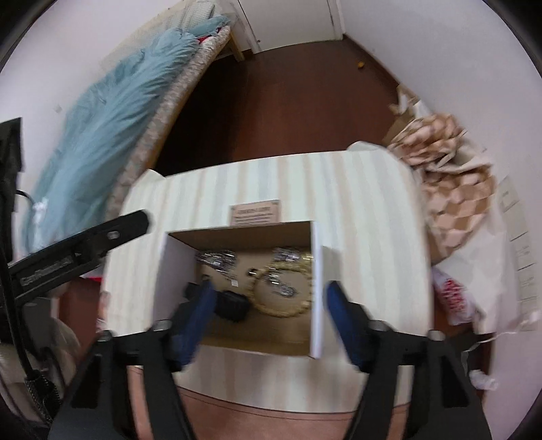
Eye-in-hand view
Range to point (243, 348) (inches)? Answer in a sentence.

The distance between the lens and point (243, 348) is 6.6 inches.

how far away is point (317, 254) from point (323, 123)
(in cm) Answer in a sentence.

The direct distance between point (323, 123) and point (317, 254) works out to 94.9 centimeters.

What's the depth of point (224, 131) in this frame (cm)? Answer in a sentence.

The camera is separated from point (224, 131) by 109.8 centimeters.

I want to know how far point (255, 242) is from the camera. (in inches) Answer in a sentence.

Point (255, 242) is at a depth of 9.5 inches.

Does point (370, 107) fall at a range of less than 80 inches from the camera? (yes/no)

Yes.

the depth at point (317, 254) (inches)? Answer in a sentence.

Point (317, 254) sits 6.7 inches from the camera.

